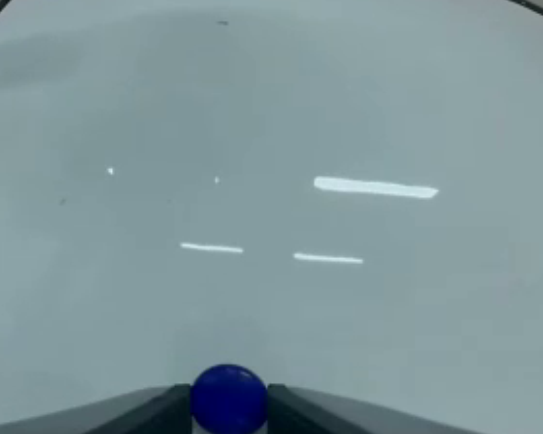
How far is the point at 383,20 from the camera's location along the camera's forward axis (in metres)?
0.214

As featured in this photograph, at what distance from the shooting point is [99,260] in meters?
0.132

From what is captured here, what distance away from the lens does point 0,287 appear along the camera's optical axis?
0.122 m

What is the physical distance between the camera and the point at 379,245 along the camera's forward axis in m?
0.142

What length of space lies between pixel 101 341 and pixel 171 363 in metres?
0.036

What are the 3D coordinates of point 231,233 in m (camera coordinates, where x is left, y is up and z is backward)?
(0.019, -0.008, -0.141)

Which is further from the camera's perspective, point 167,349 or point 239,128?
point 239,128

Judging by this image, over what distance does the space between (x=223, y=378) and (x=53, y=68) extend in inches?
10.00

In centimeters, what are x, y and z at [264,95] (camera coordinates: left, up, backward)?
(0.3, 7.4, -17.5)

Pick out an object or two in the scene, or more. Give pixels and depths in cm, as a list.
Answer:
- blue magnet [229,403]: 10.1 cm

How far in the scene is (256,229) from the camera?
0.142m

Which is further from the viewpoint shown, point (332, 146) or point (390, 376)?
point (332, 146)

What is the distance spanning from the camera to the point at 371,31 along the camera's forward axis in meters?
0.206

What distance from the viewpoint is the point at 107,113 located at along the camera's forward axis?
0.548ft

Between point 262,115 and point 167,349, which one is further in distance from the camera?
point 262,115

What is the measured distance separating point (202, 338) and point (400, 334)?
0.091m

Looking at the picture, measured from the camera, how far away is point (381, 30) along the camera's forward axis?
20.8 cm
